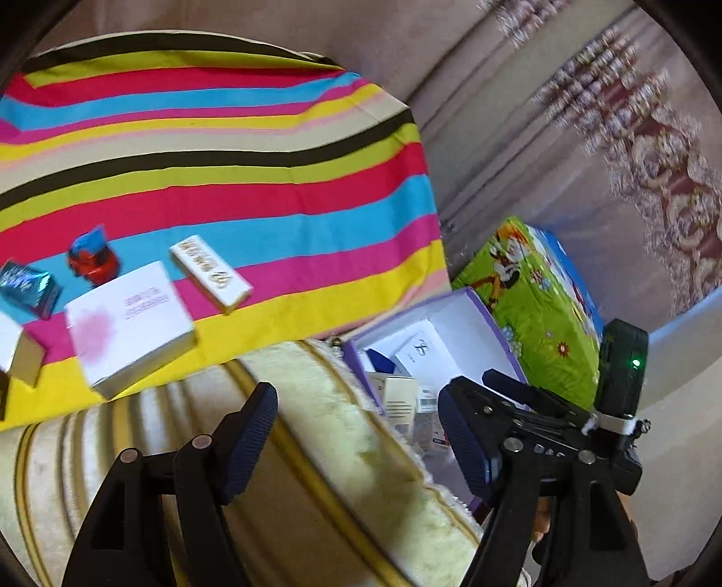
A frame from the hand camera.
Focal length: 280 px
Prompt: Hey, which is nearer the camera, the striped cloth near 203,181 or the purple-rimmed white box near 466,323?
Response: the striped cloth

Prompt: what is distance of the beige cushion near 316,452 to the camera
Use cm.
Response: 13.1 centimetres

Prompt: Judging by depth only, is the large white-and-pink box near 129,323 nearer to the viewer than the narrow white carton near 210,273?
Response: yep

Prompt: Which of the two, the point at 304,327 or the point at 476,239, is further from the camera?
Response: the point at 476,239

Prompt: camera to the point at 316,89 longer than camera to the point at 474,177?
Response: nope

Prompt: please estimate depth for the point at 563,269
Use cm.
Response: 79.3 centimetres

